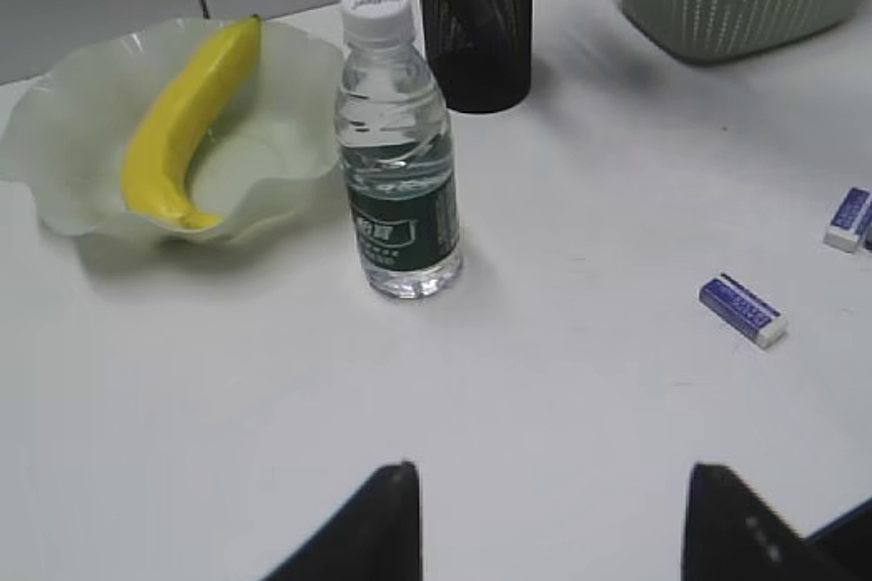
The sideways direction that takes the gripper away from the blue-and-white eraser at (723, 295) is left.
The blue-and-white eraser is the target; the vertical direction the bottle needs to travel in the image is down.
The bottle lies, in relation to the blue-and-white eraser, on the left side of it in the image.
